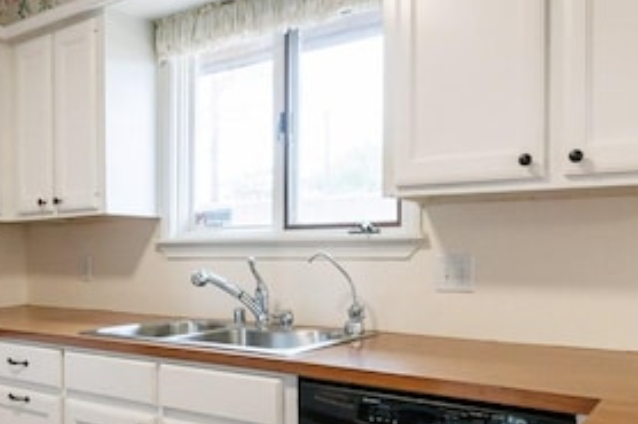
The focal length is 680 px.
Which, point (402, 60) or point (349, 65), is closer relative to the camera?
point (402, 60)

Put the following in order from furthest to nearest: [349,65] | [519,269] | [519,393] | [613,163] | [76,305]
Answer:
[76,305]
[349,65]
[519,269]
[613,163]
[519,393]

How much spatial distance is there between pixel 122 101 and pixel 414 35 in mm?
1243

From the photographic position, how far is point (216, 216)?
2677mm

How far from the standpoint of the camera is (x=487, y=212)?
2.06m

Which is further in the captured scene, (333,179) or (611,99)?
(333,179)

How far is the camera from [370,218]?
2359mm

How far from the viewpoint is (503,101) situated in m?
1.77

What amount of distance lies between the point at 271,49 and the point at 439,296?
113 centimetres

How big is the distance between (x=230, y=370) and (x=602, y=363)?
0.88 m

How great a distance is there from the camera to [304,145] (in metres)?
2.52

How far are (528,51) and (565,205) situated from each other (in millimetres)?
447

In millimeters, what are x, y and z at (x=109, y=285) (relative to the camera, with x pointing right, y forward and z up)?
(-917, 2859, -320)

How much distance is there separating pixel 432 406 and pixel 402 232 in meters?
0.80

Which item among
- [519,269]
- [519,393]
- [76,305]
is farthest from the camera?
[76,305]

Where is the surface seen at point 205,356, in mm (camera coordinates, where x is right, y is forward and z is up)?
(-308, 1788, -389)

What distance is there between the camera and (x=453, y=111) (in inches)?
72.2

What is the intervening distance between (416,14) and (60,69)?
1515 mm

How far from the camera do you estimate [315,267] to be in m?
2.34

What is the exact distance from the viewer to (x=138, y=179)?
266 cm

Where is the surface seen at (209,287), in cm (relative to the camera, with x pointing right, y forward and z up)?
(-42, 258, -29)

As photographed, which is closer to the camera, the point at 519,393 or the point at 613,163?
the point at 519,393

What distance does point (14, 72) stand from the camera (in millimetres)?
2874
